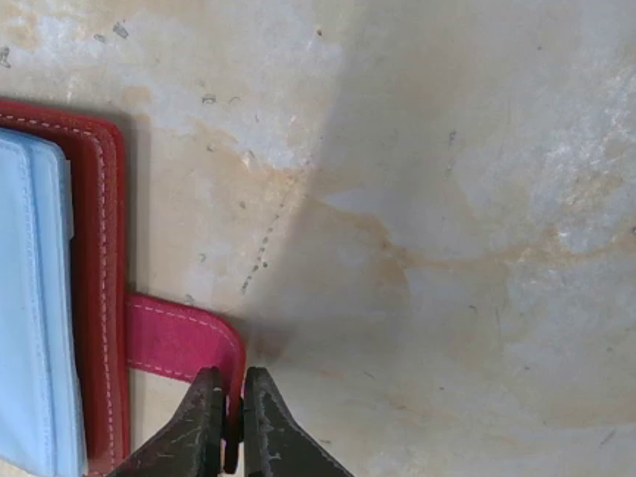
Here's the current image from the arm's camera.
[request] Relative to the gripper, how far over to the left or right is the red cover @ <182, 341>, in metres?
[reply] 0.013 m to the left.
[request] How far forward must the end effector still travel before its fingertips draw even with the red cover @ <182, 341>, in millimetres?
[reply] 10 mm.
